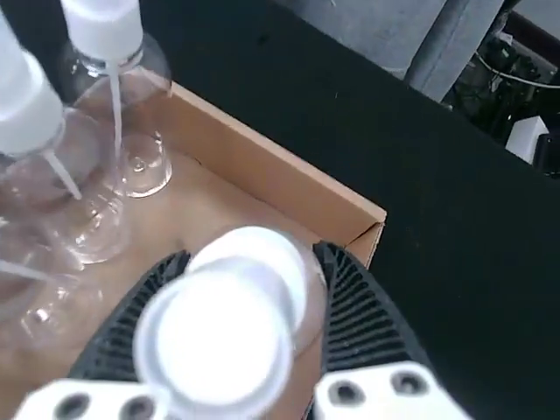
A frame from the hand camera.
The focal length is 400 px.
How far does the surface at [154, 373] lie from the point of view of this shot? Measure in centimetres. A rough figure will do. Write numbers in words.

Eight centimetres.

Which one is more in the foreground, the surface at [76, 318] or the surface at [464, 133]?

The surface at [76, 318].

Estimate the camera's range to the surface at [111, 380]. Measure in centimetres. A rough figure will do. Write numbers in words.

Eight centimetres.

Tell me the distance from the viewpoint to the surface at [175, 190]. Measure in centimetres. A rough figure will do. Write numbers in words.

Twenty-three centimetres.

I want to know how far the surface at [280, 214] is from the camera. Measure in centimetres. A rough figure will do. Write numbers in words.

Twenty-three centimetres.

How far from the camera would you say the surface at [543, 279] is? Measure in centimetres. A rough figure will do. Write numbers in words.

Twenty-five centimetres.

